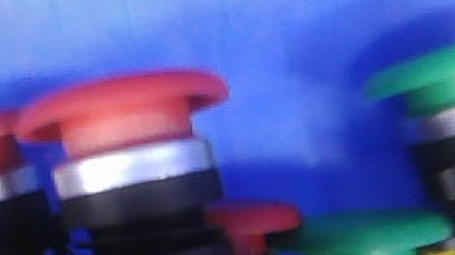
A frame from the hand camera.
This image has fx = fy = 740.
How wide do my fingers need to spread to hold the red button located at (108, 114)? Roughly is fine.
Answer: 11 mm.
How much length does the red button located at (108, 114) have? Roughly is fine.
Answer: 37 mm.
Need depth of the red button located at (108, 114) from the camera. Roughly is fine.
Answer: 122 mm.
